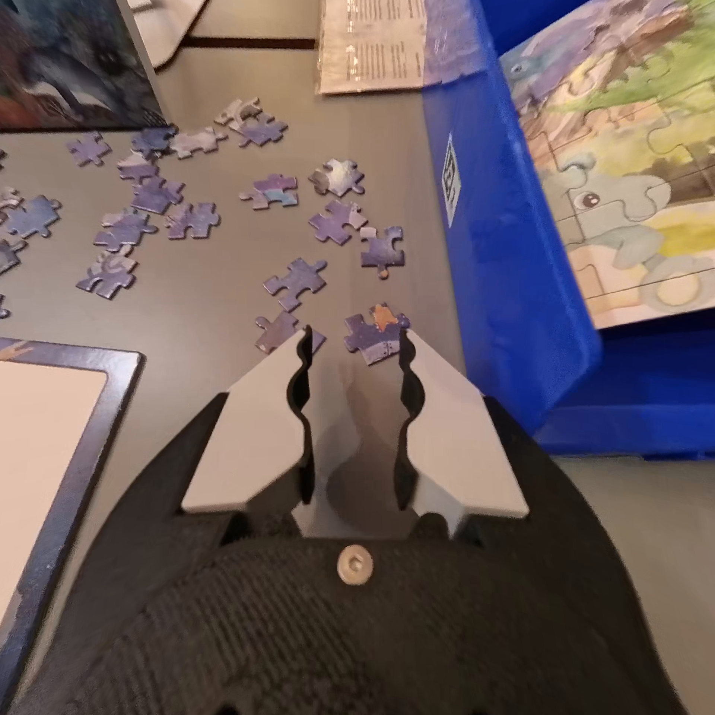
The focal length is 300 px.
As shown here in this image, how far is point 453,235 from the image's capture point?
171 millimetres

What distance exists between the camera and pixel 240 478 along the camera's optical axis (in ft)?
0.222

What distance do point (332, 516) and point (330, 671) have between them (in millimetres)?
106

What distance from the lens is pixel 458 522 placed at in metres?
0.065

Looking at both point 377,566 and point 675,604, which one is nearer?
point 377,566

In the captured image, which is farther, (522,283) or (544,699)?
(522,283)

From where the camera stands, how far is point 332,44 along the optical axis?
27.5cm

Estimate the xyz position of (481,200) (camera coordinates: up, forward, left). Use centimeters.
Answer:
(5.8, 11.1, -4.6)

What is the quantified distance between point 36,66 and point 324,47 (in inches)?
8.80

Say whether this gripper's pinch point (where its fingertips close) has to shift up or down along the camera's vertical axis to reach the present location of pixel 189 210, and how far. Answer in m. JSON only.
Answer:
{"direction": "up", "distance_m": 0.089}

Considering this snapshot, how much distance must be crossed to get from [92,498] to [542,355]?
0.204 metres

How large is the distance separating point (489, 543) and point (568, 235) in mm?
157

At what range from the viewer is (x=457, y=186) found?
152mm

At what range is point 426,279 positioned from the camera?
18.4cm

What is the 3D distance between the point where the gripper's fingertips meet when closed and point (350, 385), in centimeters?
3.1

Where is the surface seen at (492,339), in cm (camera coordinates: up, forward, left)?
(0.7, 11.0, -4.9)

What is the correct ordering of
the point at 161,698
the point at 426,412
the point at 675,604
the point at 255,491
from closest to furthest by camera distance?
the point at 161,698, the point at 255,491, the point at 426,412, the point at 675,604

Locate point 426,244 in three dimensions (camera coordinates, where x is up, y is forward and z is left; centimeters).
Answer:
(7.3, 19.3, -4.5)

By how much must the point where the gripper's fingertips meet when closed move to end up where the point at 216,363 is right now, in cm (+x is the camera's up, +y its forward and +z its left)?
(-1.8, 1.8, 8.0)

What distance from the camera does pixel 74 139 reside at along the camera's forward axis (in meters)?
0.245

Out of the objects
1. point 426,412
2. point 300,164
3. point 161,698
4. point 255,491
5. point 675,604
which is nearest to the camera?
point 161,698

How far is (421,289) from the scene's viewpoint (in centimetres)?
18.2

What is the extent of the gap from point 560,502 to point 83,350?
0.773 ft

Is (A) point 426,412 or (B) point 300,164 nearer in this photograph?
(A) point 426,412

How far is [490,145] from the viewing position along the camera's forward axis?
95 millimetres

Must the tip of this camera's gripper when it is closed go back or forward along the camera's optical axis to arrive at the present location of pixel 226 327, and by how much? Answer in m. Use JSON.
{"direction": "forward", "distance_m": 0.026}

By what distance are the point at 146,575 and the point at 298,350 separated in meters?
0.075
